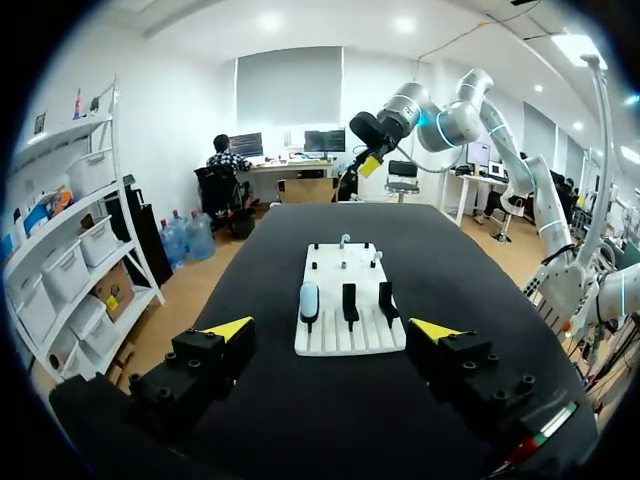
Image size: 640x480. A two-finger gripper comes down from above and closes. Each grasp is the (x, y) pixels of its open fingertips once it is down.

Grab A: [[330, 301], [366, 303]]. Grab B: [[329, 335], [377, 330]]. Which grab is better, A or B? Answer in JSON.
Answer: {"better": "A", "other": "slips"}

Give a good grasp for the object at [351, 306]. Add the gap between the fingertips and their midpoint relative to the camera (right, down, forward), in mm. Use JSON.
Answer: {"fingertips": [[335, 312], [362, 311]], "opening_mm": 42, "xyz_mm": [30, 103, 311]}

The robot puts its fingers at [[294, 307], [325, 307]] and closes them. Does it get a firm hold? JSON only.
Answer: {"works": true}

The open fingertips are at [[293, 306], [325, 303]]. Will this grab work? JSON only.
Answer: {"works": true}

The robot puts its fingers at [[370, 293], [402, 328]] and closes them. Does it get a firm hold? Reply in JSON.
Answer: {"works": true}

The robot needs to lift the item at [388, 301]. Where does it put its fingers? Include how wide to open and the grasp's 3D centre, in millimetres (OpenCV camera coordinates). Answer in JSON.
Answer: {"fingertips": [[374, 309], [398, 308]], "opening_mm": 39, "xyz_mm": [88, 101, 311]}

